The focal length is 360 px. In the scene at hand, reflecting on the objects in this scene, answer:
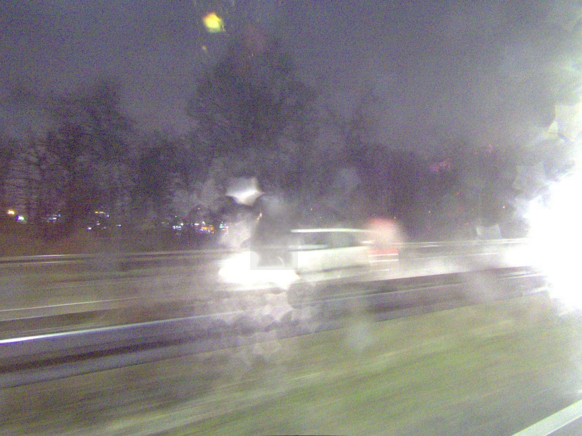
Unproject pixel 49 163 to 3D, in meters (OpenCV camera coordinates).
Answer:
(-25.31, -5.47, 38.81)

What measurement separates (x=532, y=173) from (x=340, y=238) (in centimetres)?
3907

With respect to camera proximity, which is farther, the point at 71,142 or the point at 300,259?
the point at 71,142

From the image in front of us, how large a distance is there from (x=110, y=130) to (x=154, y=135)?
135 inches

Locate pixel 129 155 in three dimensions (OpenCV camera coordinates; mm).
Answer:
(-11194, -4193, 25437)

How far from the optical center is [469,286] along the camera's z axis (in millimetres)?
4565

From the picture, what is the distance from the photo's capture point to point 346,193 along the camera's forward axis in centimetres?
2484

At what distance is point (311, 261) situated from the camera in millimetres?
8101

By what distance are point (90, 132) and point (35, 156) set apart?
15012 mm

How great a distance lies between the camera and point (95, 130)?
26.0 m

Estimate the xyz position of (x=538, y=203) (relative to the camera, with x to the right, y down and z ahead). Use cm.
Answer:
(2534, -142, 3561)

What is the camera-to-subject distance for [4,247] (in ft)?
44.7

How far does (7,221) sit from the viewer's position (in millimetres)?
15581

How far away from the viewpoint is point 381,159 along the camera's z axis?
28.5 metres

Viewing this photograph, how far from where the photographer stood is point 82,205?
101ft

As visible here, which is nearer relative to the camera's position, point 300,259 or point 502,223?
point 300,259

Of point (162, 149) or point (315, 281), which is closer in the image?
point (315, 281)

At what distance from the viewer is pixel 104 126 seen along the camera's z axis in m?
28.6

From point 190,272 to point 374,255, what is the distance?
21.3 feet

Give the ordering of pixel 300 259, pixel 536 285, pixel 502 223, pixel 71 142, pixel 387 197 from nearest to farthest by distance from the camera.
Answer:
pixel 536 285 → pixel 300 259 → pixel 71 142 → pixel 502 223 → pixel 387 197

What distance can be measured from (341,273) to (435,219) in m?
20.2

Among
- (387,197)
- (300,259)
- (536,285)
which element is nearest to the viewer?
(536,285)

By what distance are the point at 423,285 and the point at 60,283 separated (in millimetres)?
10154
